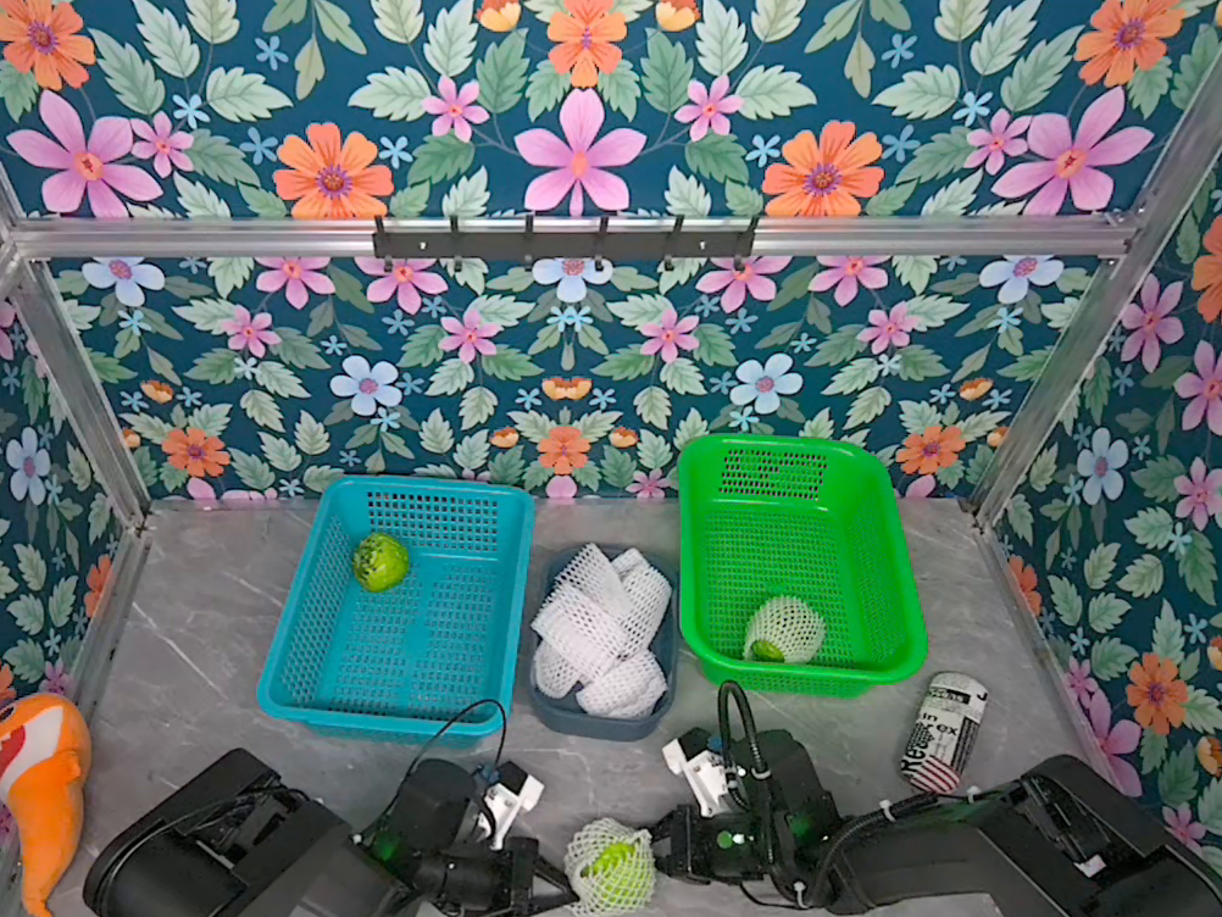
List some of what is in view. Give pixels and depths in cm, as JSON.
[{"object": "white foam net sleeve", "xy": [799, 631], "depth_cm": 99.9}, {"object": "green plastic basket", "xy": [796, 574], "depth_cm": 113.7}, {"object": "white foam net back", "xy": [596, 626], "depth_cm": 102.8}, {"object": "green custard apple back", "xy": [383, 565], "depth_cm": 108.7}, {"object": "patterned black white can", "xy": [949, 706], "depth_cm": 99.0}, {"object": "black hook rail", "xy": [455, 243], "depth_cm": 94.5}]
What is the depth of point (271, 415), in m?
1.15
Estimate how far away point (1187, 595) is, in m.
0.91
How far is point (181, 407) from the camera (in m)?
1.14
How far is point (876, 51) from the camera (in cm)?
82.4
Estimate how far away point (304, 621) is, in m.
1.01
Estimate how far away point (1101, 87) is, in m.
0.85
